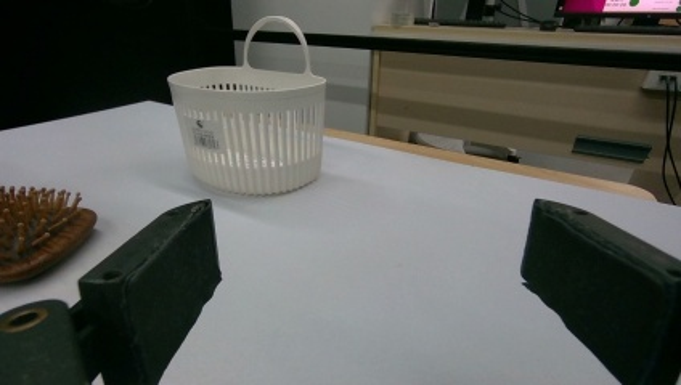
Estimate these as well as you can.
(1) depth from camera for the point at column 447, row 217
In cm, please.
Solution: 30.9 centimeters
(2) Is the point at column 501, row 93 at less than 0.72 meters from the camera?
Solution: no
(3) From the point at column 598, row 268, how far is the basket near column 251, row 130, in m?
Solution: 0.273 meters
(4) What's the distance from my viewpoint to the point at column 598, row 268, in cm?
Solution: 7.3 centimeters
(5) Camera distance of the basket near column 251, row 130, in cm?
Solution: 30.2 centimeters
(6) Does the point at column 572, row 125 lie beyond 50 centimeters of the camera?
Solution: yes
